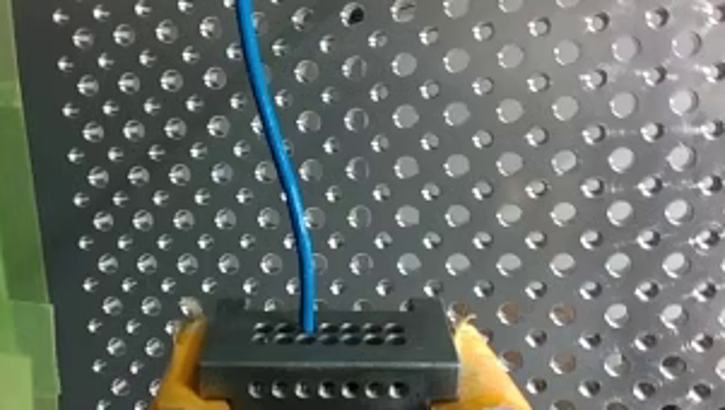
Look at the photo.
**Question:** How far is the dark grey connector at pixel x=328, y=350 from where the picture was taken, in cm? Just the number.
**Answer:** 11.4

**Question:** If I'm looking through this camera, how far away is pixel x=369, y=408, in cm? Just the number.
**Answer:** 11.4

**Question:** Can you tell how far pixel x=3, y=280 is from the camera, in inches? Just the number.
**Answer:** 13.4

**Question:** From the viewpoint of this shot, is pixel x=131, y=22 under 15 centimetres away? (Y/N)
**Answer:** N

